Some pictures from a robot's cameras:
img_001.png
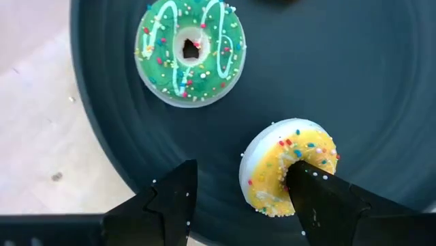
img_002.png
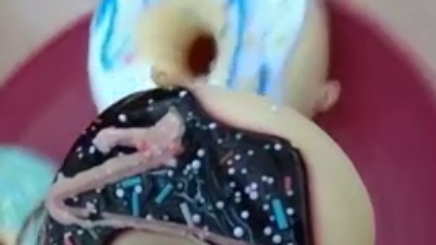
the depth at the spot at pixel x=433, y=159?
Approximately 142 mm.
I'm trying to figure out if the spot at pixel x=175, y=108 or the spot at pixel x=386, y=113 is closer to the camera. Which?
the spot at pixel x=175, y=108
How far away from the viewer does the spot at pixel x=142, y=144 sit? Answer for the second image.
99 mm.
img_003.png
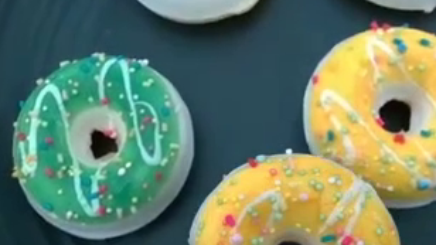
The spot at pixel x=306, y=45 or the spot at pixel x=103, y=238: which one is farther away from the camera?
The spot at pixel x=306, y=45 is further.
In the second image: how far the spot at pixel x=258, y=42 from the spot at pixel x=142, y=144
Roughly 64 mm.
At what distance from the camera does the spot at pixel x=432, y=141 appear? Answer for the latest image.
Approximately 115 mm.
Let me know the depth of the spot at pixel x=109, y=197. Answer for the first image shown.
The spot at pixel x=109, y=197 sits about 116 mm away.
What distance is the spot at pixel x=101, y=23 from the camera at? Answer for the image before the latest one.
It's 183 mm away.
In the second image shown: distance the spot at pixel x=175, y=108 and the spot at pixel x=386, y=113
Best guess: 81 mm.
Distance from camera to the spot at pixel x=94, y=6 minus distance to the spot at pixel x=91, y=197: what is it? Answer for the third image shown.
The spot at pixel x=94, y=6 is farther by 32 mm.
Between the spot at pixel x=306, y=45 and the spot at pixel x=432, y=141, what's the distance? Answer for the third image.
50 mm or so.
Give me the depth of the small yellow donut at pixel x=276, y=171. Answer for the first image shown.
Estimated at 94 mm.
